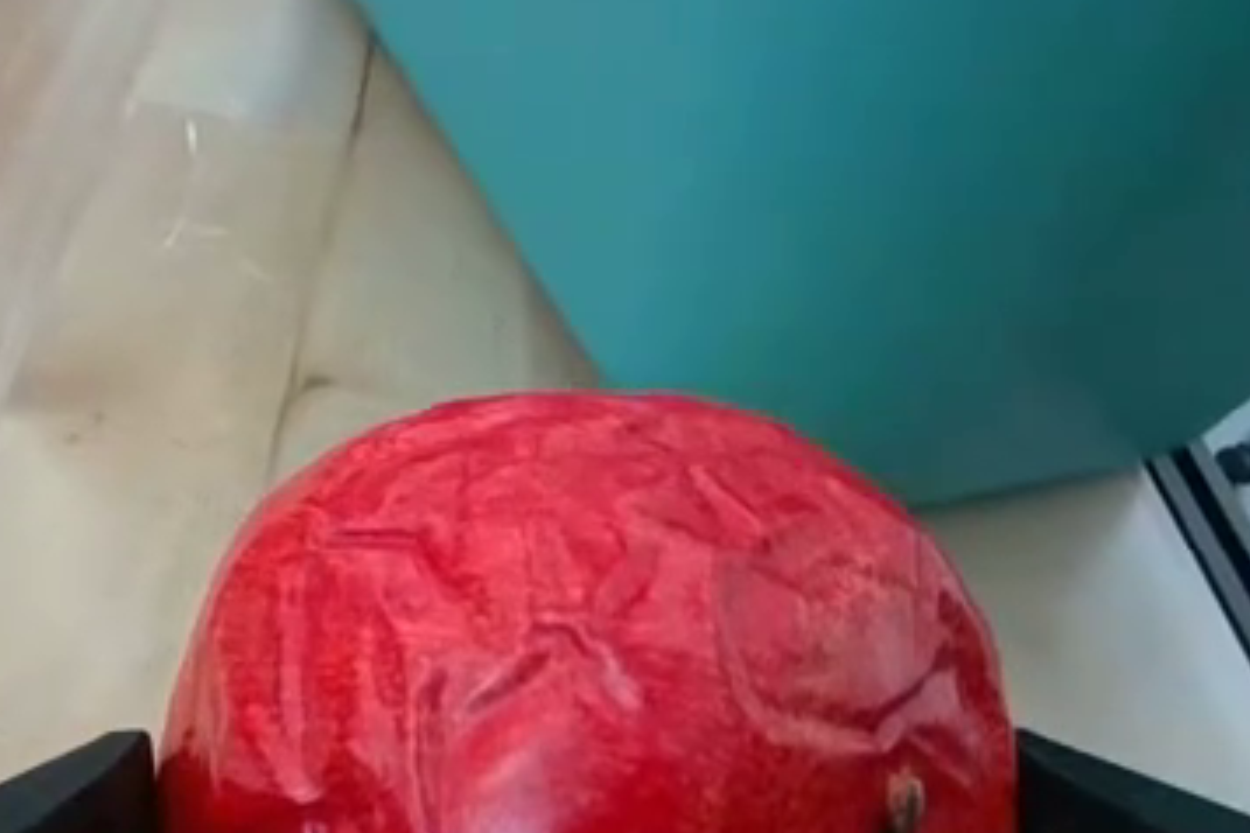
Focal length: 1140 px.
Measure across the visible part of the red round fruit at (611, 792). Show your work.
Actual span ≈ 7.0 cm
Endpoints: (162, 792), (1013, 792)
Apparent span = 1013 - 162 = 851 px
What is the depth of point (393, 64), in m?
0.28
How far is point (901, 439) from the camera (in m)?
0.18
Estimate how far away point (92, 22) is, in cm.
26.2
